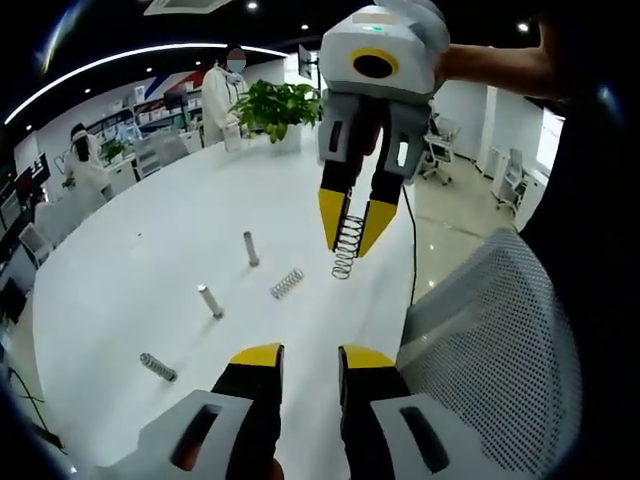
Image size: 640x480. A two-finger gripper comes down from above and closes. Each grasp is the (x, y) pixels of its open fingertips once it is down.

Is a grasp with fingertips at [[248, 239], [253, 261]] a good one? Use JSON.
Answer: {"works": true}

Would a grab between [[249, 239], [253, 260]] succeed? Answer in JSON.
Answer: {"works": true}

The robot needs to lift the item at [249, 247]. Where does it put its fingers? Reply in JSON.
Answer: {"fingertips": [[236, 252], [266, 246]]}

